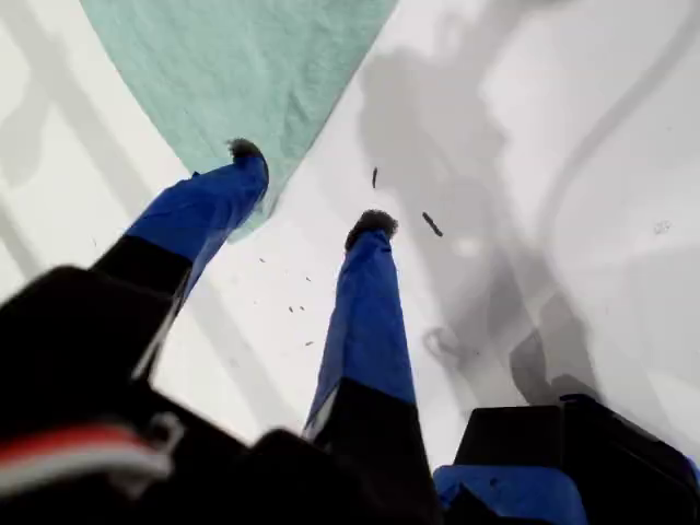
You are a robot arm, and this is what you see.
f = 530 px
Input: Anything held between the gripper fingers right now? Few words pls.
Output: No, nothing held between them
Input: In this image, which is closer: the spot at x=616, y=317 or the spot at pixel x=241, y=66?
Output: The spot at x=616, y=317.
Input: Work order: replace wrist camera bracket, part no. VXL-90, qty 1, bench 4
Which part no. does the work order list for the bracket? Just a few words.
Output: VXL-90
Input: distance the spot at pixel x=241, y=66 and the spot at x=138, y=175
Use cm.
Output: 11.3 cm.
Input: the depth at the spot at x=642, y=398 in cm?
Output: 26.3 cm.
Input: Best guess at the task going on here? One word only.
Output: Cleaning
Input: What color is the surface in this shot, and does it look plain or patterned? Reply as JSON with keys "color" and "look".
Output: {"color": "white", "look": "plain"}
